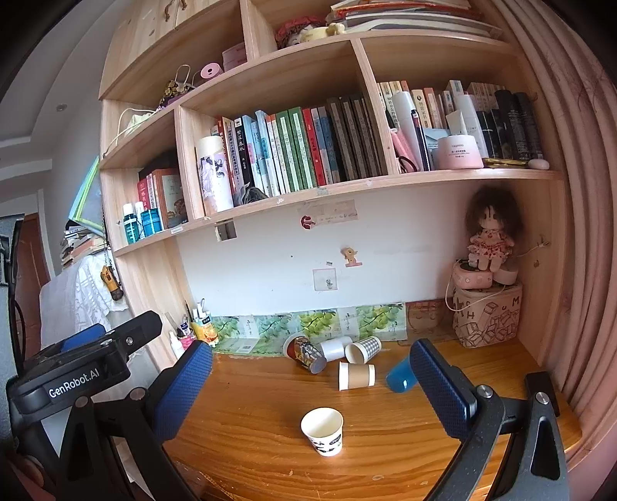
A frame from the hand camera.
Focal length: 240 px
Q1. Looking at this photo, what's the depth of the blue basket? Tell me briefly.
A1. I can't see the blue basket here.

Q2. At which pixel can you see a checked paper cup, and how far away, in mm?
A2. 363,352, 576 mm

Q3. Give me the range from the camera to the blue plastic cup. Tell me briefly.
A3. Its depth is about 463 mm.

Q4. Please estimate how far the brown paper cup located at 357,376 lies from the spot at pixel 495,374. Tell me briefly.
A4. It comes to 353 mm.

